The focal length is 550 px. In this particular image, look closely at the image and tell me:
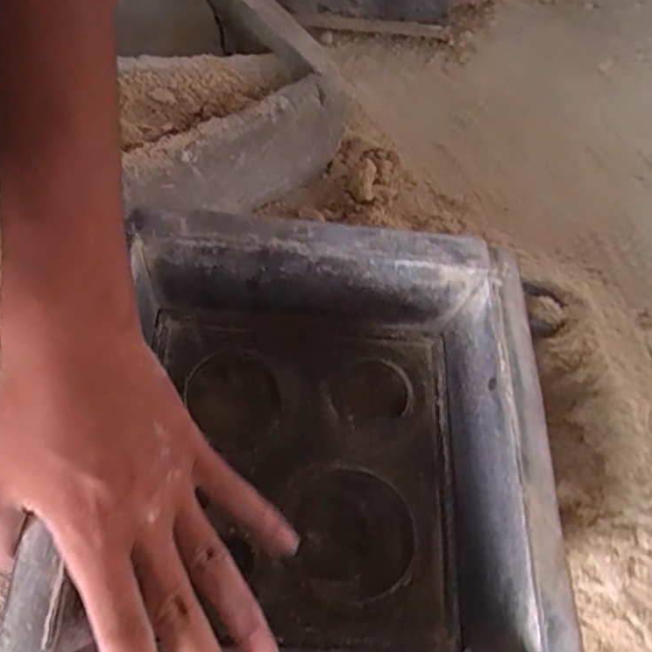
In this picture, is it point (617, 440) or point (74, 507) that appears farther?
point (617, 440)

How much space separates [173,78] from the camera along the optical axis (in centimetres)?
39.4

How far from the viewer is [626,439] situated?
331mm

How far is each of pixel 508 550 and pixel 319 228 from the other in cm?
19.3

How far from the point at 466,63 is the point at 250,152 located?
30.0 centimetres

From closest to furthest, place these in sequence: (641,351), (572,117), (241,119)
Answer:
(241,119) → (641,351) → (572,117)

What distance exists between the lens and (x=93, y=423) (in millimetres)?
219

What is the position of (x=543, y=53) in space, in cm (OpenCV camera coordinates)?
(23.0, -28.8, 61.4)

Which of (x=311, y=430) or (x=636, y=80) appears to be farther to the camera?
(x=636, y=80)

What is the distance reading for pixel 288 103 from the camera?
387 millimetres

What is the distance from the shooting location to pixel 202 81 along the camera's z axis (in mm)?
399

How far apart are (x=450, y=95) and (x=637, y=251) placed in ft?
0.75

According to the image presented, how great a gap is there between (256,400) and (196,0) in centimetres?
33.5

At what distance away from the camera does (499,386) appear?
297 mm

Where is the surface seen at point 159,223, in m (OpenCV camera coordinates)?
(-0.092, -0.056, 0.300)

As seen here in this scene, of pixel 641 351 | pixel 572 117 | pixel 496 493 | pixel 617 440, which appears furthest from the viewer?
pixel 572 117

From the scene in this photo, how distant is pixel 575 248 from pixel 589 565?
26.2cm

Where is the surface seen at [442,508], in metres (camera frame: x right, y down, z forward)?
(0.071, 0.114, 0.345)

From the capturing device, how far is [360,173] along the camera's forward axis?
1.519ft

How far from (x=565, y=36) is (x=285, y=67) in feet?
1.21

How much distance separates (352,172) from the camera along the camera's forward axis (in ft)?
1.54

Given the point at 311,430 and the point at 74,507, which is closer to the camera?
the point at 74,507

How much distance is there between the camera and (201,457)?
25.5 centimetres
